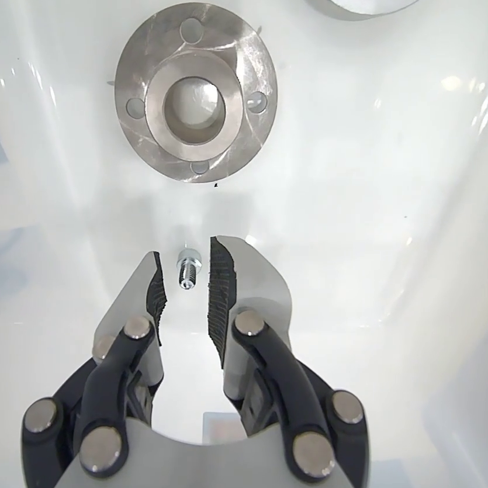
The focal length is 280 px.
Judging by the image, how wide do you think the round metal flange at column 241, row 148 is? 5.5 centimeters
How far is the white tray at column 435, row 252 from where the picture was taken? 14.3 centimeters
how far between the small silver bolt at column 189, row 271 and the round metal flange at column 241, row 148 6.1 centimeters
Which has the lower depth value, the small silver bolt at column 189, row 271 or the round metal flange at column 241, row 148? The round metal flange
